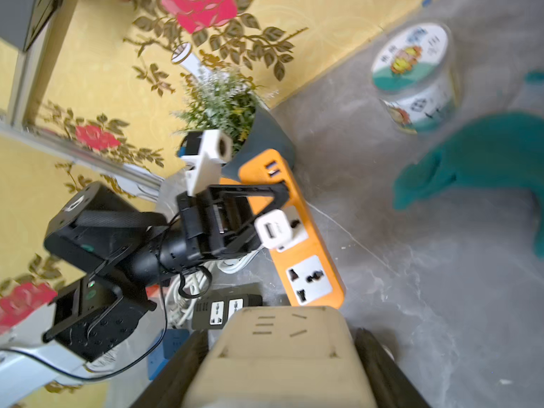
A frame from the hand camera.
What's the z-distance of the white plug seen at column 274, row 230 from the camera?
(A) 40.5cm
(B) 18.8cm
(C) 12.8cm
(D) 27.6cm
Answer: B
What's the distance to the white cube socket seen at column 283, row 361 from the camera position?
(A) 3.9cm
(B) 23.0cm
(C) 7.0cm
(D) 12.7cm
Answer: C
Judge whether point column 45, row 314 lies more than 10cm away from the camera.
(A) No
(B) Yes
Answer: B
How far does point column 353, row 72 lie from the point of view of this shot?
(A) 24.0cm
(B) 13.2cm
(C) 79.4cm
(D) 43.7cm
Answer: D
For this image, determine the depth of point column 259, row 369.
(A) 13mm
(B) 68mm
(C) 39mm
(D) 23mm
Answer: B
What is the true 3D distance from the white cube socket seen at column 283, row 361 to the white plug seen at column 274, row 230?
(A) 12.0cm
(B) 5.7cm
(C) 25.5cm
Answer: A
